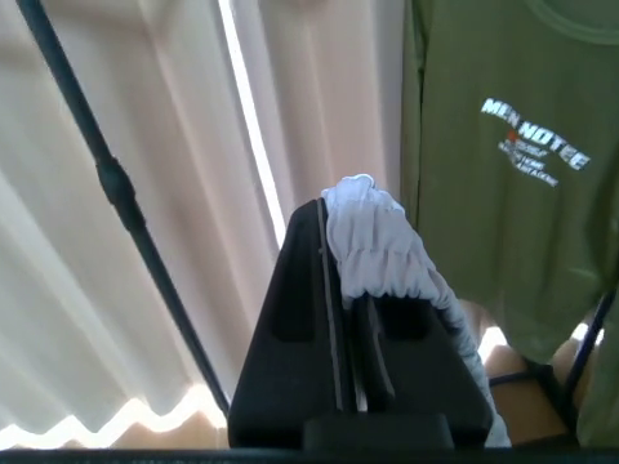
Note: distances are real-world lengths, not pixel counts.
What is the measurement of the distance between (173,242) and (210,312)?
221 millimetres

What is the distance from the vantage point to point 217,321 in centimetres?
96.6

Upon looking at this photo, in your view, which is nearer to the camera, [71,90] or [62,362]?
[71,90]

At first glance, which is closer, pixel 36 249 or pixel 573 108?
pixel 573 108

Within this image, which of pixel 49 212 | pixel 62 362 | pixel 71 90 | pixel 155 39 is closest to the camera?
pixel 71 90

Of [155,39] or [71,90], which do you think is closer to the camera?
[71,90]

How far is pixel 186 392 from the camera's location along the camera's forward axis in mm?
1139

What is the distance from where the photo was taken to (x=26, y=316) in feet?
2.912

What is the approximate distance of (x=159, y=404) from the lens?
3.638 ft

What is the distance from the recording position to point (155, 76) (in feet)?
2.036

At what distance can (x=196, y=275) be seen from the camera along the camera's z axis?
0.863 metres

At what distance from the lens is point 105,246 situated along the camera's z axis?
803 millimetres

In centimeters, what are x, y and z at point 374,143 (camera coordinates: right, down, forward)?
(11.2, -15.5, 74.2)

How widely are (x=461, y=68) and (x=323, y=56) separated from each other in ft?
0.659

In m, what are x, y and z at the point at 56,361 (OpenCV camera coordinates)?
(-0.609, 0.311, 0.992)

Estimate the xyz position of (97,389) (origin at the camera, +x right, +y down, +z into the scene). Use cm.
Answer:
(-55.9, 41.5, 109.0)

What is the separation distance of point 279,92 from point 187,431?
0.884 metres

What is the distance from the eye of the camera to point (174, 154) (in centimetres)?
70.0

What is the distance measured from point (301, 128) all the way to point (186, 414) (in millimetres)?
836

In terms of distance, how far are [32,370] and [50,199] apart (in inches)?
21.12

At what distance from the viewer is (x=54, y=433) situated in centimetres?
114.0

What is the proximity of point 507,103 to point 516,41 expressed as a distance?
7.7cm

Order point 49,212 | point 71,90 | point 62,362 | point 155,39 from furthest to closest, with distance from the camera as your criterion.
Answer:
point 62,362 > point 49,212 > point 155,39 > point 71,90
